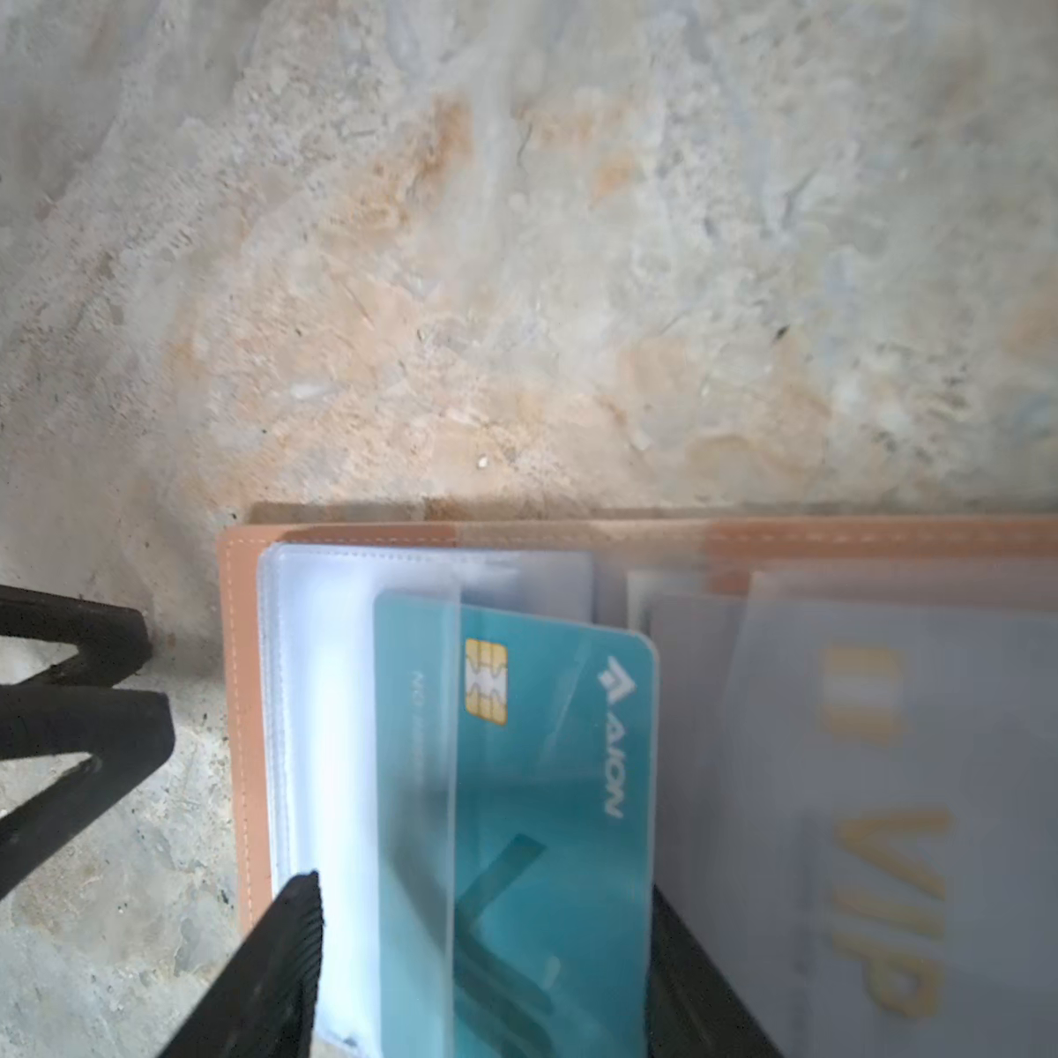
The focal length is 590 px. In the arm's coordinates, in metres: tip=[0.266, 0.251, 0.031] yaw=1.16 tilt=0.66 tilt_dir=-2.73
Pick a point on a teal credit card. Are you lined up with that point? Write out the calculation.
Teal credit card: at (553, 824)
Going straight down, the gripper lands at: (471, 900)
Gap right in the image ≈ 0.016 m
Gap up in the image ≈ 0.018 m
Image right, in the arm's axes = (cos(yaw), sin(yaw)) = (cos(1.16), sin(1.16)) = (0.399, 0.917)
Image up, in the arm's axes = (-sin(yaw), cos(yaw)) = (-0.917, 0.399)
Move = gap right * image right + gap up * image up = 0.016 * (0.399, 0.917) + 0.018 * (-0.917, 0.399) = (-0.010, 0.022) m
New position = tip + move = (0.266, 0.251) + (-0.010, 0.022) = (0.256, 0.273) m
Length of the move = sqrt((-0.010)^2 + 0.022^2) = 0.024 m
Lined up (within 0.02 m)? 0.024 >= 0.02, so no
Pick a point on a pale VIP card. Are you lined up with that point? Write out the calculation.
Pale VIP card: at (976, 778)
Going straight down, the gripper lands at: (471, 900)
Gap right in the image ≈ 0.065 m
Gap up in the image ≈ 0.026 m
Image right, in the arm's axes = (cos(yaw), sin(yaw)) = (cos(1.16), sin(1.16)) = (0.399, 0.917)
Image up, in the arm's axes = (-sin(yaw), cos(yaw)) = (-0.917, 0.399)
Move = gap right * image right + gap up * image up = 0.065 * (0.399, 0.917) + 0.026 * (-0.917, 0.399) = (0.002, 0.070) m
New position = tip + move = (0.266, 0.251) + (0.002, 0.070) = (0.268, 0.321) m
Length of the move = sqrt(0.002^2 + 0.070^2) = 0.070 m
Lined up (within 0.02 m)? 0.070 >= 0.02, so no
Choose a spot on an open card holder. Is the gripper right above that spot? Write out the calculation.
Open card holder: at (242, 733)
Going straight down, the gripper lands at: (471, 900)
Gap right in the image ≈ -0.074 m
Gap up in the image ≈ 0.009 m
Image right, in the arm's axes = (cos(yaw), sin(yaw)) = (cos(1.16), sin(1.16)) = (0.399, 0.917)
Image up, in the arm's axes = (-sin(yaw), cos(yaw)) = (-0.917, 0.399)
Move = gap right * image right + gap up * image up = -0.074 * (0.399, 0.917) + 0.009 * (-0.917, 0.399) = (-0.038, -0.064) m
New position = tip + move = (0.266, 0.251) + (-0.038, -0.064) = (0.228, 0.187) m
Length of the move = sqrt((-0.038)^2 + (-0.064)^2) = 0.074 m
Lined up (within 0.02 m)? 0.074 >= 0.02, so no
